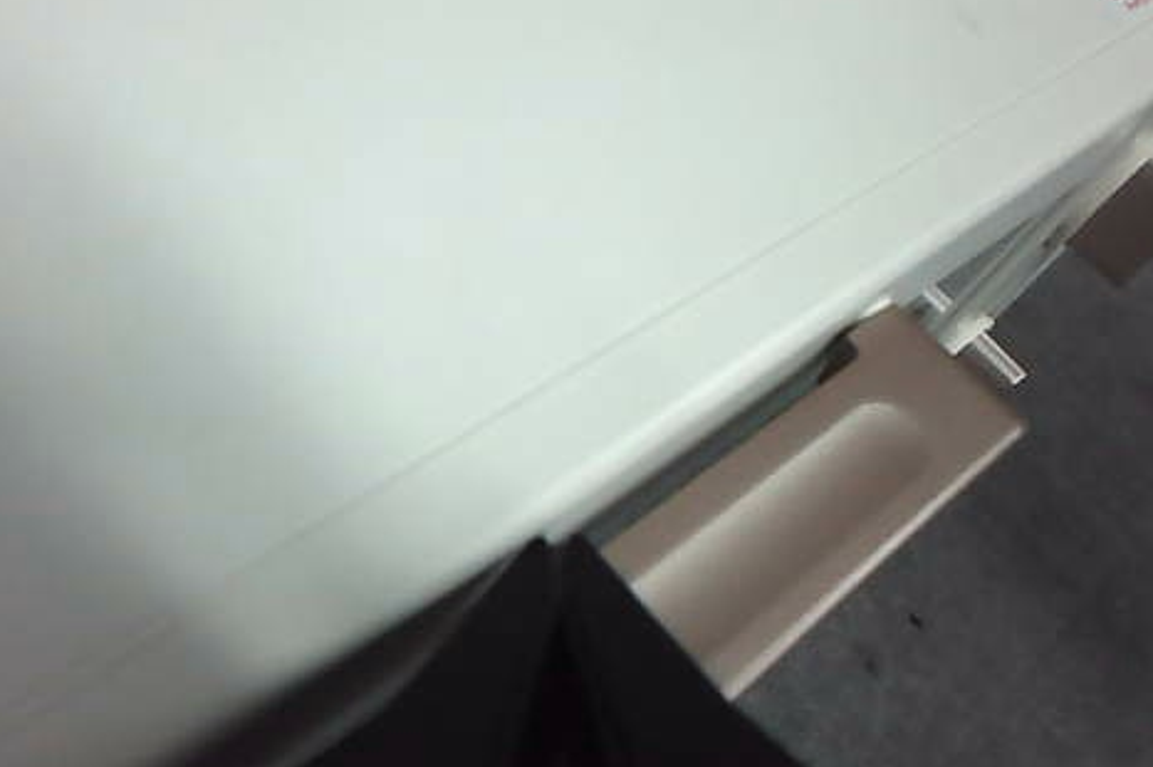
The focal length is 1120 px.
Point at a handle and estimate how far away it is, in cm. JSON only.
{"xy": [840, 496], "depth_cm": 14.4}
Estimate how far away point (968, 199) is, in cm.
16.1
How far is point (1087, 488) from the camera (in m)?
0.407
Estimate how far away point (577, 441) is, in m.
0.126
